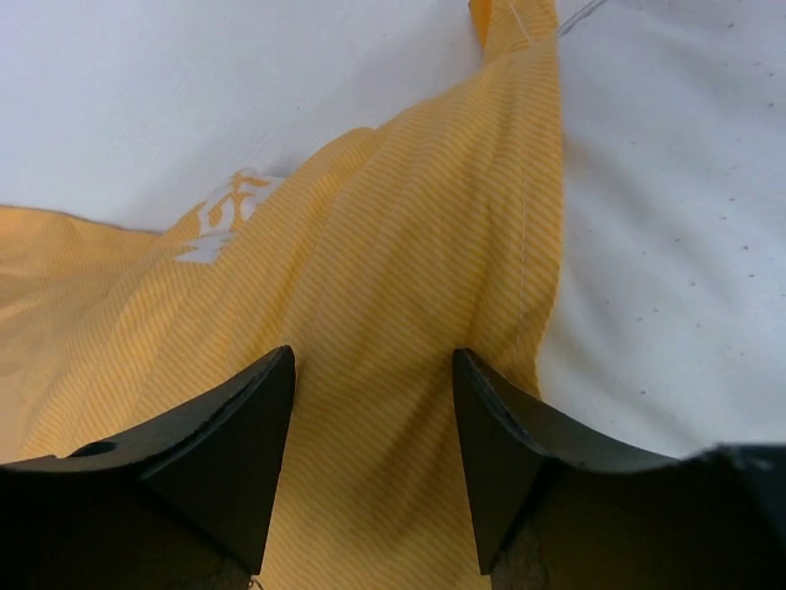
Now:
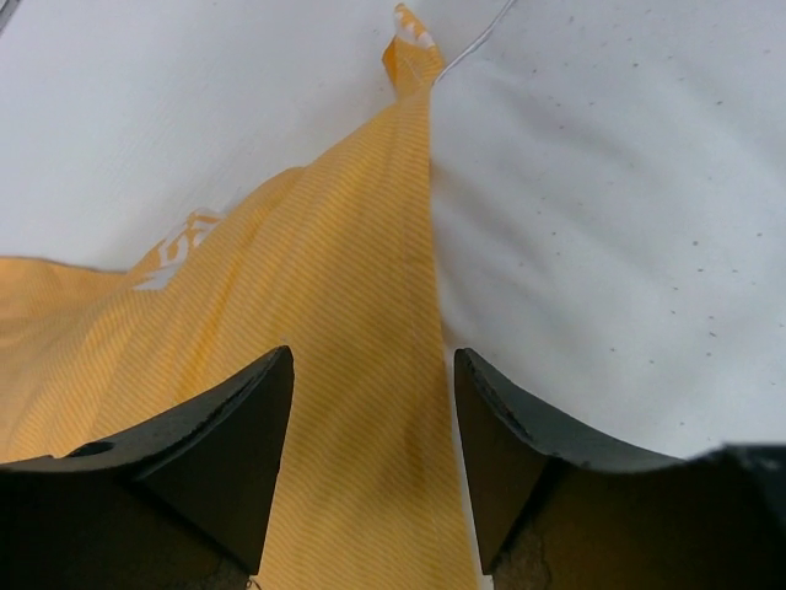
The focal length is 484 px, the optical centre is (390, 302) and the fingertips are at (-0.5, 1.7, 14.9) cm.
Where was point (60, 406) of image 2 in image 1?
[90, 391]
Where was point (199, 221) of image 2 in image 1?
[246, 184]
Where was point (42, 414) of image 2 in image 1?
[68, 399]
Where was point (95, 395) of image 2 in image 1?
[131, 383]
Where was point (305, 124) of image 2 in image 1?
[363, 78]
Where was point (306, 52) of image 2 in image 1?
out of view
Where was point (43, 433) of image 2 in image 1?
[70, 420]
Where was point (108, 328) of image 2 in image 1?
[147, 305]
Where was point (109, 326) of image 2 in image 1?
[148, 302]
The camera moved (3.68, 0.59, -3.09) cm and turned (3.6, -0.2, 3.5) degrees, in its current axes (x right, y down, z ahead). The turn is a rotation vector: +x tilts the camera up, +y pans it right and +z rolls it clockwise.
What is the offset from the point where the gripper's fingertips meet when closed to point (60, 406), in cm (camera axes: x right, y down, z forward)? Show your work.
Match in image 1: (90, 391)
Lens distortion: small
Without the rotation = (90, 391) rotated by (-3.6, 0.2, -3.5) degrees = (95, 441)
Parallax in x = 95 - 60 = 35 px
Pixels from centre = 95 - 390 = -295 px
Depth = (focal length * move right - pixels from centre * move ahead) / parallax = (484 * 3.68 - (-295) * (-3.09)) / 35 = (1781.12 - 911.55) / 35 = 869.57 / 35 = 24.8 cm
Right of the camera ~ -17.2 cm
Down from the camera ~ 5.4 cm
From the fingertips = (right, down, depth) - fingertips = (-17.2, 5.4, 24.8) - (-0.5, 1.7, 14.9) = (-16.7, 3.7, 9.9) cm
Is that point where the fingertips would close? no
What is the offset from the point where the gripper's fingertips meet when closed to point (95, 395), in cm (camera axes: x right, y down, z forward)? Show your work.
Match in image 1: (131, 383)
Lens distortion: small
Without the rotation = (131, 383) rotated by (-3.6, 0.2, -3.5) degrees = (136, 430)
Parallax in x = 136 - 95 = 41 px
Pixels from centre = 136 - 390 = -254 px
Depth = (focal length * move right - pixels from centre * move ahead) / parallax = (484 * 3.68 - (-254) * (-3.09)) / 41 = (1781.12 - 784.86) / 41 = 996.26 / 41 = 24.3 cm
Right of the camera ~ -15.1 cm
Down from the camera ~ 4.7 cm
From the fingertips = (right, down, depth) - fingertips = (-15.1, 4.7, 24.3) - (-0.5, 1.7, 14.9) = (-14.6, 3.0, 9.4) cm
Is that point where the fingertips would close? no
